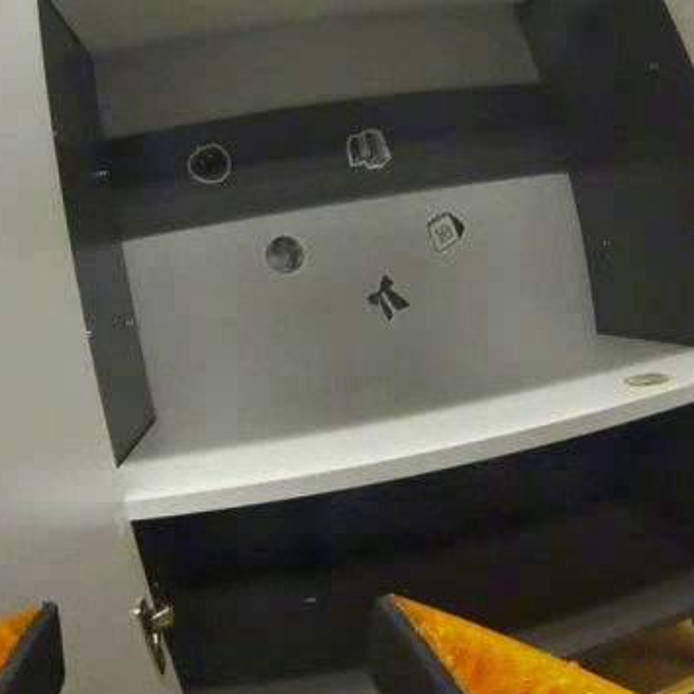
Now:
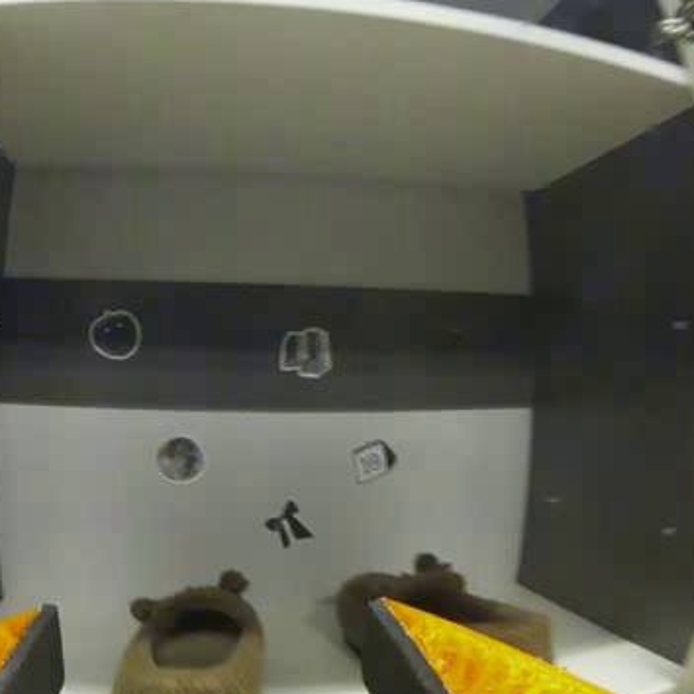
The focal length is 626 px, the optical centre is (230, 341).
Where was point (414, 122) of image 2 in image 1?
out of view
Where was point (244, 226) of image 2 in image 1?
[291, 66]
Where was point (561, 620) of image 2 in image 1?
[635, 346]
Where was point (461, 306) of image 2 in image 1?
[483, 103]
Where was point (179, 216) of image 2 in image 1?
[236, 67]
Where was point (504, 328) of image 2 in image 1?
[527, 107]
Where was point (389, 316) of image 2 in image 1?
[427, 117]
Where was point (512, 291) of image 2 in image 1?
[524, 80]
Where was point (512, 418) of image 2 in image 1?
[553, 180]
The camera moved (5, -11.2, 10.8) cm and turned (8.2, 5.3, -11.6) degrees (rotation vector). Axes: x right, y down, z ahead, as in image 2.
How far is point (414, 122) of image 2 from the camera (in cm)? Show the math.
In image 1: out of view, so can't triangulate
Depth ≈ 42.6 cm
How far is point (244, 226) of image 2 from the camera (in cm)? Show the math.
In image 1: (291, 66)
Lens distortion: too large to triangulate
Depth ≈ 53.5 cm
